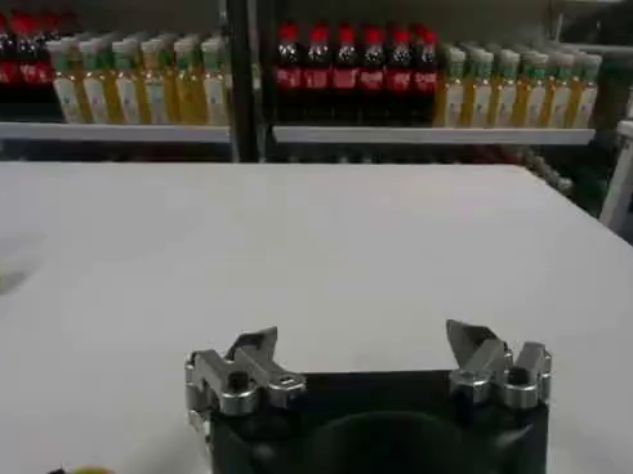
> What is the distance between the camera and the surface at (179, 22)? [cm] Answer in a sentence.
The camera is separated from the surface at (179, 22) by 133.8 cm.
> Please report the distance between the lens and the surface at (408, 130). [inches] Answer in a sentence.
The camera is separated from the surface at (408, 130) by 44.2 in.
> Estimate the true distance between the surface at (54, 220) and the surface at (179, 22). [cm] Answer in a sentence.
In the real scene, the surface at (54, 220) and the surface at (179, 22) are separated by 106.5 cm, point to point.
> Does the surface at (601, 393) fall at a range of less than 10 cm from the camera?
No
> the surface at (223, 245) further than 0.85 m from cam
No
